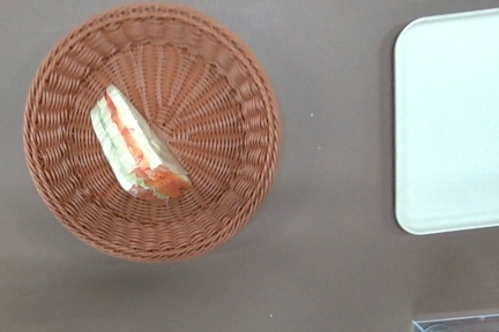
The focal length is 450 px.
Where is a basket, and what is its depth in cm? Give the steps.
Position in the image: (188, 74)
Edge pixels: (152, 4), (152, 261)
Size in pixels = 261 - 4 = 257 px
True size ≈ 29.1 cm
Distance from the camera = focal length * true size / size in pixels = 450 * 29.1 / 257 = 51.0 cm
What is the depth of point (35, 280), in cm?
61.5
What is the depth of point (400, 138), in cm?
55.8
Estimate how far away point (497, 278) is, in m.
0.604
